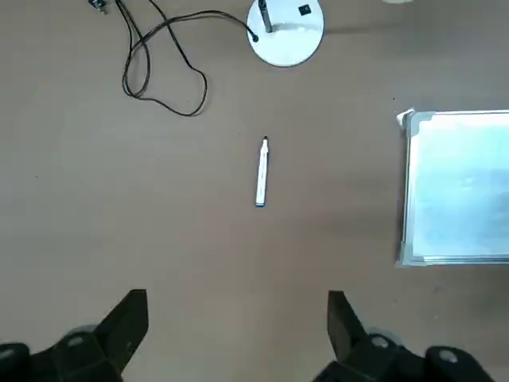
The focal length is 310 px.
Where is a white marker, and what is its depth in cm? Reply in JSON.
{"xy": [264, 151], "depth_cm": 59.4}
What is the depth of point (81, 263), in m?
0.646
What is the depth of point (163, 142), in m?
0.605
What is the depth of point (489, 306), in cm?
62.4
